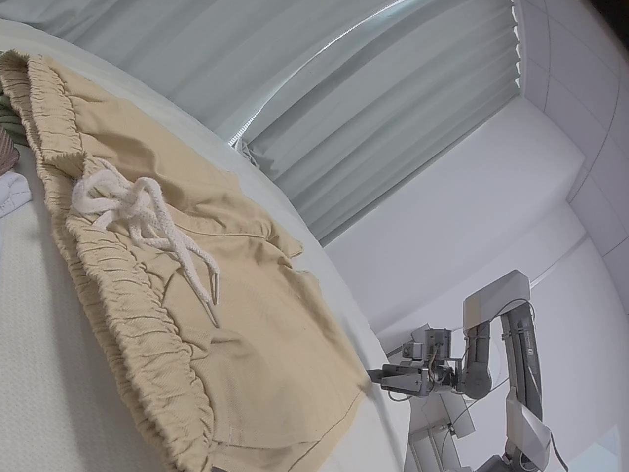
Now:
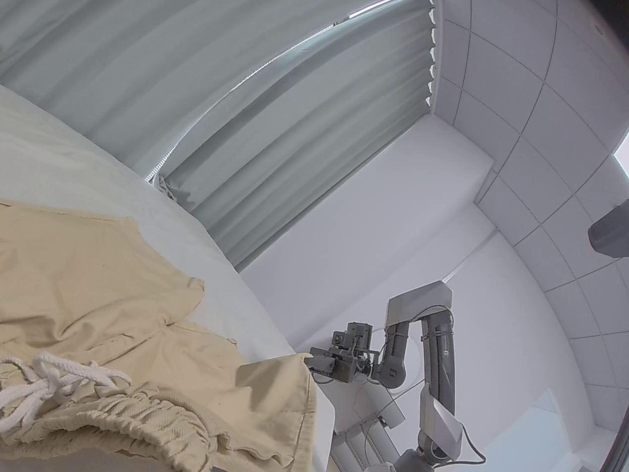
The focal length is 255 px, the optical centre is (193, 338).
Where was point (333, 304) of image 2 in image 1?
[417, 293]
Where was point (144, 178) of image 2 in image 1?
[227, 142]
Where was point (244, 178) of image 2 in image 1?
[331, 148]
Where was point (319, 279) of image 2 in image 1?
[405, 265]
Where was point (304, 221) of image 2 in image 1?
[391, 200]
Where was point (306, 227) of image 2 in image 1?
[394, 207]
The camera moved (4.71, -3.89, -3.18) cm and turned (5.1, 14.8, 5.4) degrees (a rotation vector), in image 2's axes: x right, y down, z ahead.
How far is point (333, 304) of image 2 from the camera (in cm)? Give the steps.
Same point in image 1: (417, 293)
Lens distortion: too large to triangulate
Depth ≈ 215.7 cm
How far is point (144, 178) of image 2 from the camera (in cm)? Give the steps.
Same point in image 1: (227, 142)
Lens distortion: too large to triangulate
Depth ≈ 123.7 cm
